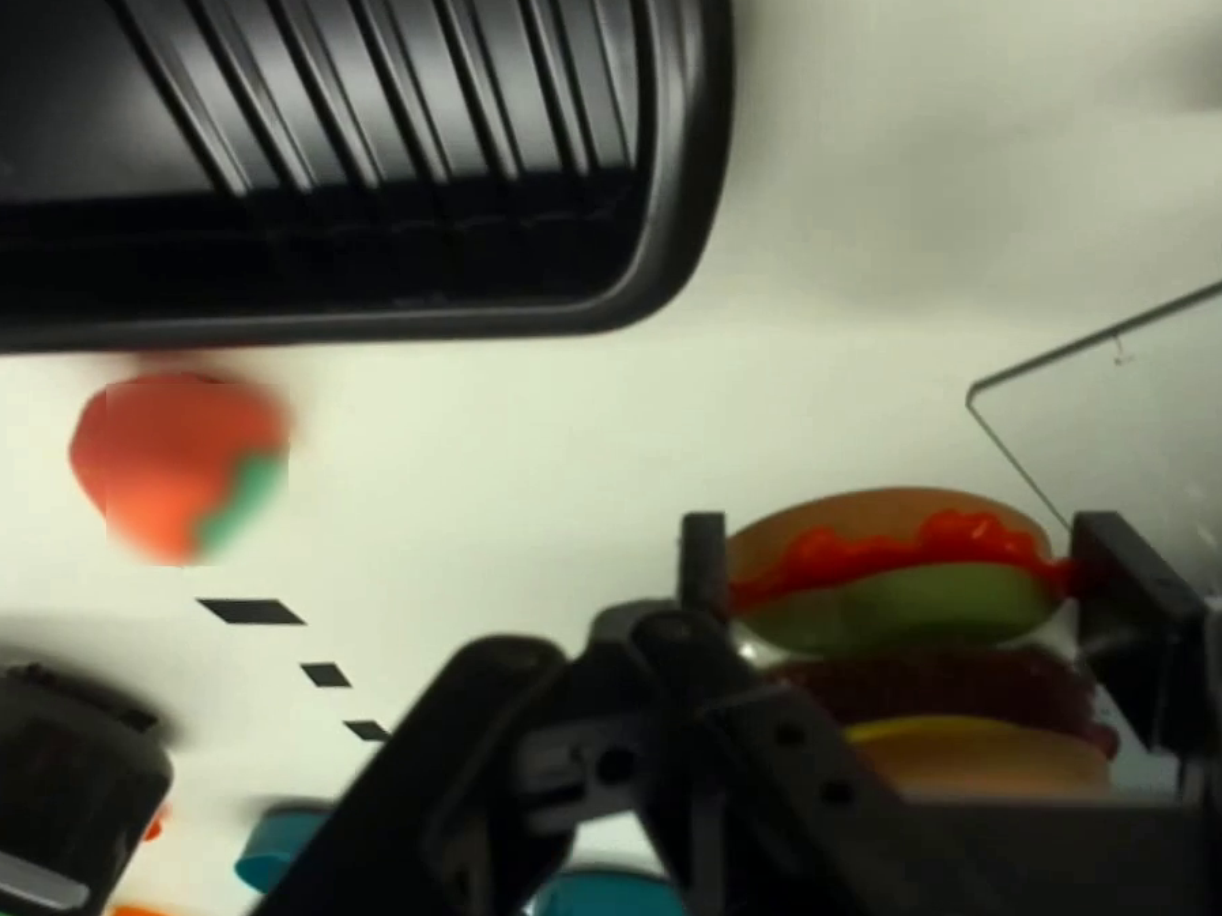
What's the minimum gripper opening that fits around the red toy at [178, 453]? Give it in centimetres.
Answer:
About 5.4 cm
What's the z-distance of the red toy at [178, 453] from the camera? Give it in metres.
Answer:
About 0.275 m
